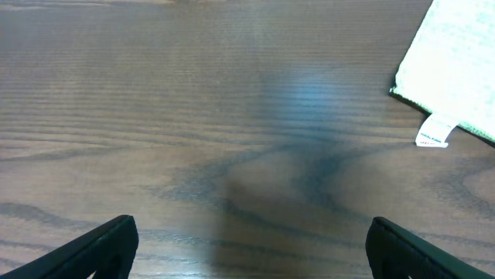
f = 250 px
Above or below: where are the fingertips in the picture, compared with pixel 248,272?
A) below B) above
B
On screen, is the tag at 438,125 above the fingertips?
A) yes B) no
A
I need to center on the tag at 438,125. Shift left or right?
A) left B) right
B
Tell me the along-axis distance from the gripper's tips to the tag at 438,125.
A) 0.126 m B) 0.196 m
A
